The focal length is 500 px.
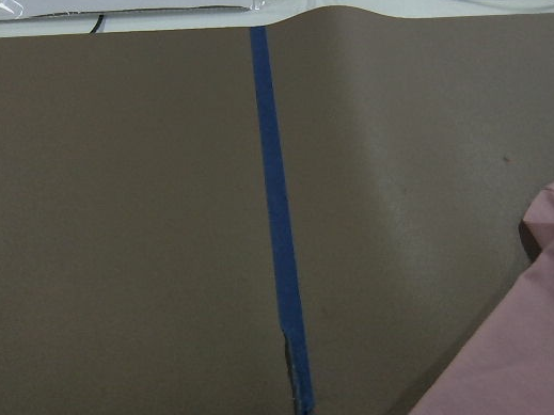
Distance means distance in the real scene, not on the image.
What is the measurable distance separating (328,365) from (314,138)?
0.393 ft

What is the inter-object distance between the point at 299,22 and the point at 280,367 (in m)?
0.21

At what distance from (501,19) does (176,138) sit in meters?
0.22

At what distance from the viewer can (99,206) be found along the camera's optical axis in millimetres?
238

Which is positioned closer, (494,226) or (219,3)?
(494,226)

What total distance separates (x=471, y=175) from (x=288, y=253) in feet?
0.34

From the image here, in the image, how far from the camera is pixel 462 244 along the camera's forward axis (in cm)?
23.1

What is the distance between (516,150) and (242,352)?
17.6 centimetres

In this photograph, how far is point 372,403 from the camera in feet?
0.63

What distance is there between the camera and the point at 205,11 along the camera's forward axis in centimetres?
48.8

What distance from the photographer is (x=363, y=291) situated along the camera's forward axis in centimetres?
21.7

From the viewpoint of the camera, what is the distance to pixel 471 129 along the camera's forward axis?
0.886 feet

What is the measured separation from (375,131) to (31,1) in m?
0.40

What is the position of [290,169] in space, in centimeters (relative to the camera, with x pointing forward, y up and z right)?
(25.3, 1.9, 0.7)

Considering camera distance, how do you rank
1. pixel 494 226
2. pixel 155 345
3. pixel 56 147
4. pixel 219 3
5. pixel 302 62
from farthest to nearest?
pixel 219 3 → pixel 302 62 → pixel 56 147 → pixel 494 226 → pixel 155 345

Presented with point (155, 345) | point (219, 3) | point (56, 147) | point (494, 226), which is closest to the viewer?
point (155, 345)

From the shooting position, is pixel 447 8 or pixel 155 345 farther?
pixel 447 8

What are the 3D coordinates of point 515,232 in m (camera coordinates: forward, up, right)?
(0.236, -0.012, 0.112)

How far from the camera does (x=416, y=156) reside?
0.26 meters

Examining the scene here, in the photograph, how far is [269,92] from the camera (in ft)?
0.93

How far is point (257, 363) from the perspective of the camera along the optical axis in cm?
19.9

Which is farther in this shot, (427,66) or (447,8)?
(447,8)

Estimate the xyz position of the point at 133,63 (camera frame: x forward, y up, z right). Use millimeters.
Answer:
(293, 85, -84)
